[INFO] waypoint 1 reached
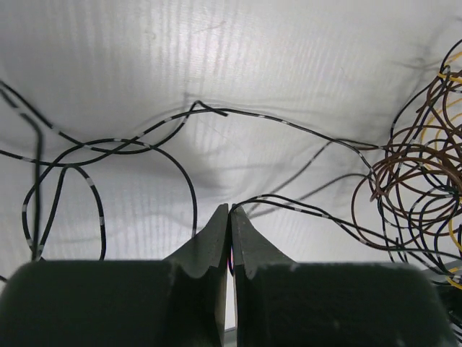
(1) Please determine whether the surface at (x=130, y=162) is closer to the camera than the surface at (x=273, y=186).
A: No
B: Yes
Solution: B: Yes
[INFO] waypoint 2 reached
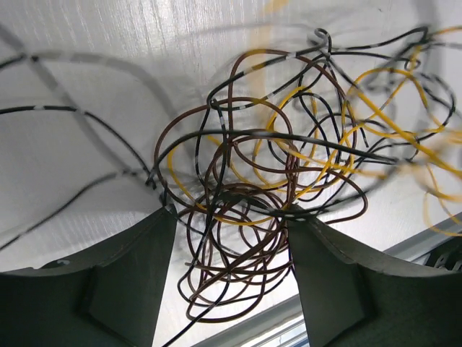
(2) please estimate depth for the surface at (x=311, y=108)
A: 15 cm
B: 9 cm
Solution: A: 15 cm
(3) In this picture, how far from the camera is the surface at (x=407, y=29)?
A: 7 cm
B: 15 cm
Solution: B: 15 cm
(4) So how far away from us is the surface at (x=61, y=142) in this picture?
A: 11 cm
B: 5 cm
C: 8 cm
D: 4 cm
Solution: A: 11 cm
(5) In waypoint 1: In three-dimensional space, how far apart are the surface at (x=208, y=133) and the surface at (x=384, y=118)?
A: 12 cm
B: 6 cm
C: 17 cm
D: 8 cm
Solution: A: 12 cm
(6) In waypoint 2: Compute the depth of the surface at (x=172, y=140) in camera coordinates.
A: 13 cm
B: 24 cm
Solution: A: 13 cm
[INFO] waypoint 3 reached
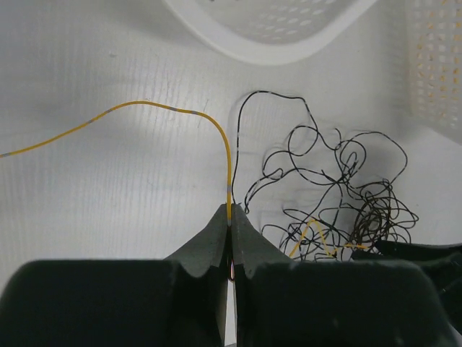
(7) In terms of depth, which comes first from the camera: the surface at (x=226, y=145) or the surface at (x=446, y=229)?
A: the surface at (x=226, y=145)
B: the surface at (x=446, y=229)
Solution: A: the surface at (x=226, y=145)
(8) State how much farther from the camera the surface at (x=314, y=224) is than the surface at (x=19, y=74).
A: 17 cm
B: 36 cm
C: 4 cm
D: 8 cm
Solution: A: 17 cm
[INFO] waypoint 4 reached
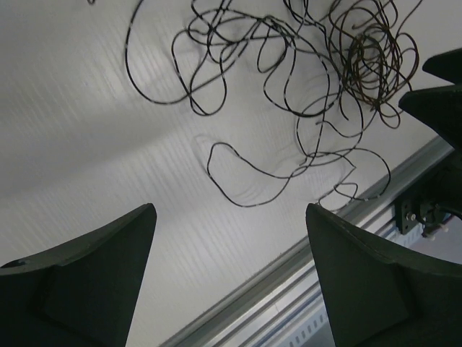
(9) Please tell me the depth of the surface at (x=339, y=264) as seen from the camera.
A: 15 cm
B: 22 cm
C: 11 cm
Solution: C: 11 cm
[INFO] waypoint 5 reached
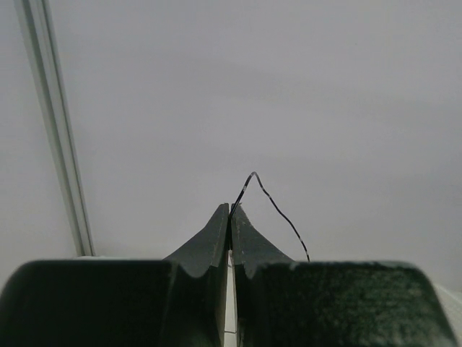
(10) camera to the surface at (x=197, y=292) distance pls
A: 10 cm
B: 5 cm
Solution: B: 5 cm
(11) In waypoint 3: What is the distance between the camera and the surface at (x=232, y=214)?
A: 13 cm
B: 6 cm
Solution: A: 13 cm
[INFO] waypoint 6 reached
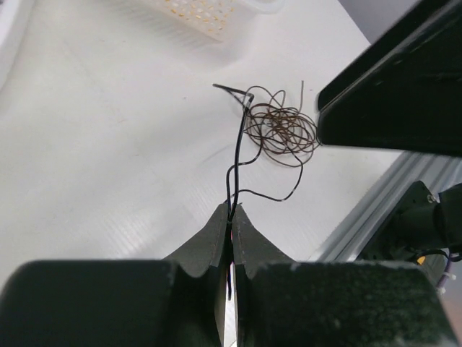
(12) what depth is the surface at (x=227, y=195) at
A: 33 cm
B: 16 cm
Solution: A: 33 cm
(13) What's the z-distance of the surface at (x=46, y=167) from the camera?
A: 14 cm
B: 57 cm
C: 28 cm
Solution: C: 28 cm
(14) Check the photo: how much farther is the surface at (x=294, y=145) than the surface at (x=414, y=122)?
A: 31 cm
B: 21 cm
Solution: A: 31 cm
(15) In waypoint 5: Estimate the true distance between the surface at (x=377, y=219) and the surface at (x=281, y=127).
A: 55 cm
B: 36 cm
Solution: B: 36 cm
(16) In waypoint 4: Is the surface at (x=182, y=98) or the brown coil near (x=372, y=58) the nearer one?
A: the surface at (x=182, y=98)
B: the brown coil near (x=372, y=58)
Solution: A: the surface at (x=182, y=98)
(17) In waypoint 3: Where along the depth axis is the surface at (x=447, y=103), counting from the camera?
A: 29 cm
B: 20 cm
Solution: A: 29 cm
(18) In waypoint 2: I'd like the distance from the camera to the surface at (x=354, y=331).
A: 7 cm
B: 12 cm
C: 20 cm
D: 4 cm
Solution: A: 7 cm
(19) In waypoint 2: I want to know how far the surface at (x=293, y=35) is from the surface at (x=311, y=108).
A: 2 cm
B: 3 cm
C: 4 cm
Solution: C: 4 cm
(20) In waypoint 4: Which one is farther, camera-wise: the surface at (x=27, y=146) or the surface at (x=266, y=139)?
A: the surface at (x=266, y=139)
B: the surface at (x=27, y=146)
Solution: A: the surface at (x=266, y=139)
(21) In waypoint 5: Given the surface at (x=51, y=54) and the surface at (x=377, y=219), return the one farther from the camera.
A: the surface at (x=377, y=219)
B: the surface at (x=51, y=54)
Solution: A: the surface at (x=377, y=219)
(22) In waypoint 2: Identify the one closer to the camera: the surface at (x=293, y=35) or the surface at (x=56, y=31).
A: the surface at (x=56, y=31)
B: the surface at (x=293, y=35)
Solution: A: the surface at (x=56, y=31)
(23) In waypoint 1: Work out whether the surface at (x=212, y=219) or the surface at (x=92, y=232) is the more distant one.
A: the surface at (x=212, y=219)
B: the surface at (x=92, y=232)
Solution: B: the surface at (x=92, y=232)
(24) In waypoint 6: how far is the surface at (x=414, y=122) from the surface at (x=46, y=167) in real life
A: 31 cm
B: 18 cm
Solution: A: 31 cm
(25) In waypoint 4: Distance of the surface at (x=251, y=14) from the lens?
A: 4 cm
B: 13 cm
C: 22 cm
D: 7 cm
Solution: C: 22 cm
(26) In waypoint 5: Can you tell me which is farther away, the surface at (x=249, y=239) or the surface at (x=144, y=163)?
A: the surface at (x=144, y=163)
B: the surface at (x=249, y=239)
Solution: A: the surface at (x=144, y=163)
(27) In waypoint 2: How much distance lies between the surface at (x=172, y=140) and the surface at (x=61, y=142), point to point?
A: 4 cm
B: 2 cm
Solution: A: 4 cm
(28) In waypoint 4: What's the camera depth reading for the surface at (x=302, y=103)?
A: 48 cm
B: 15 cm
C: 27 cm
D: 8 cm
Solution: C: 27 cm
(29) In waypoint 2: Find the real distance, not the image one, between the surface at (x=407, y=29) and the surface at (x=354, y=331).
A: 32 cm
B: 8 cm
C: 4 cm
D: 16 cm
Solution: D: 16 cm
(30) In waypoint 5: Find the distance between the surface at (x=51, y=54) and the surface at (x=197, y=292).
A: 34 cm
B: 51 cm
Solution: B: 51 cm
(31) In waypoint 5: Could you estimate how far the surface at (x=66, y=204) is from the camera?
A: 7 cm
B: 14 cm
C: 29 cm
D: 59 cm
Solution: D: 59 cm
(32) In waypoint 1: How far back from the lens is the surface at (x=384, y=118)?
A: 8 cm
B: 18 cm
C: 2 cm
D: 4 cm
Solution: B: 18 cm
